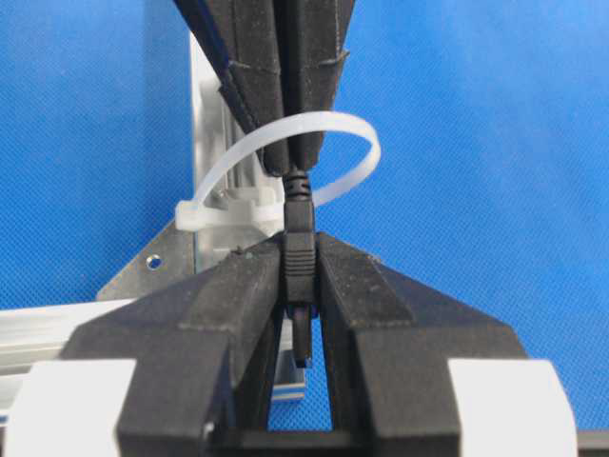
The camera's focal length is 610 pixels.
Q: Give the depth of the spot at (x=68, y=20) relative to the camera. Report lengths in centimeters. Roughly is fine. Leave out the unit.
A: 24
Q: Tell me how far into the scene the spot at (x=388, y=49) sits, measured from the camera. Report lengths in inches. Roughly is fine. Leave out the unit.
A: 10
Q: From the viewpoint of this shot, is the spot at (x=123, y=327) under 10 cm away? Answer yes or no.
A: yes
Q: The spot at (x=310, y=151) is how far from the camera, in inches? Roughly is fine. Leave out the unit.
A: 6
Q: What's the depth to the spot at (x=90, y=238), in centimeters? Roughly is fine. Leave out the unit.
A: 20
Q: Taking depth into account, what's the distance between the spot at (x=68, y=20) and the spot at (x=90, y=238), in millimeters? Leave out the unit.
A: 97
